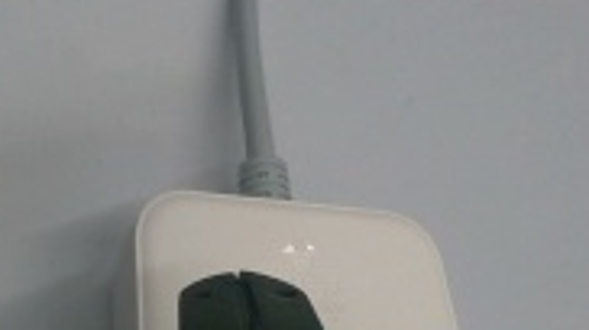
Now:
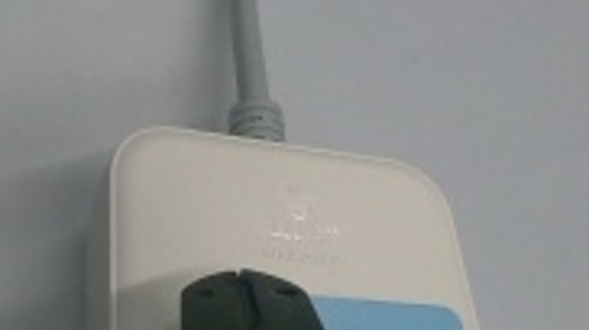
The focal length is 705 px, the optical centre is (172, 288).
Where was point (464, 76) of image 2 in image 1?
[456, 115]
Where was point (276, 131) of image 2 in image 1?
[282, 185]
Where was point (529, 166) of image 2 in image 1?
[518, 200]
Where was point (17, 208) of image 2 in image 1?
[49, 261]
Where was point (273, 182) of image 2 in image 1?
[280, 238]
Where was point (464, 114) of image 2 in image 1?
[457, 152]
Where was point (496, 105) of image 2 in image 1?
[487, 142]
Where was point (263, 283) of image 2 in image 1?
on the gripper
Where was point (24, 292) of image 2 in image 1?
out of view
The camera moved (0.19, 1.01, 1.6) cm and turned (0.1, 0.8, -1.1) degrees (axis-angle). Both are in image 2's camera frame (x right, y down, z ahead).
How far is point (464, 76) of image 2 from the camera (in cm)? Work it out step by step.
In image 1: (456, 115)
Lens distortion: small
Corrected for the turn = (456, 115) rotated by (-0.1, -0.8, 1.1) degrees = (448, 123)
Disparity in y = 123 - 76 = 47 px
Pixels from centre = 123 - 288 = -165 px
Depth = (focal length × move down - pixels from centre × move ahead) / disparity = (705 × 1.01 - (-165) × 1.6) / 47 = (712.05 - (-264)) / 47 = 976.05 / 47 = 20.8 cm
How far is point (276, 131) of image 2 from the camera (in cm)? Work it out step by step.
In image 1: (282, 185)
Lens distortion: small
Corrected for the turn = (282, 185) rotated by (-0.1, -0.8, 1.1) degrees = (274, 189)
Disparity in y = 189 - 131 = 58 px
Pixels from centre = 189 - 288 = -99 px
Depth = (focal length × move down - pixels from centre × move ahead) / disparity = (705 × 1.01 - (-99) × 1.6) / 58 = (712.05 - (-158.4)) / 58 = 870.45 / 58 = 15.0 cm
